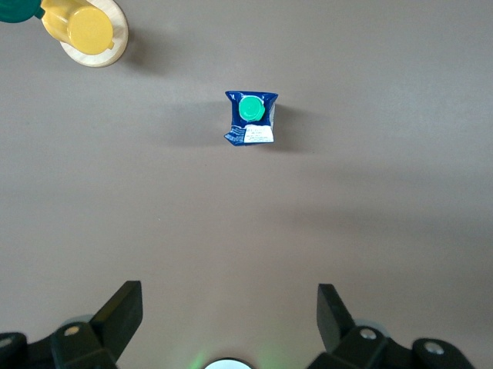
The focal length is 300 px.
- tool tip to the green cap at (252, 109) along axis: 22.9 cm.
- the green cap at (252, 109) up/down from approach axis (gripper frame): 14.3 cm up.
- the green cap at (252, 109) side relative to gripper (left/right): Right.
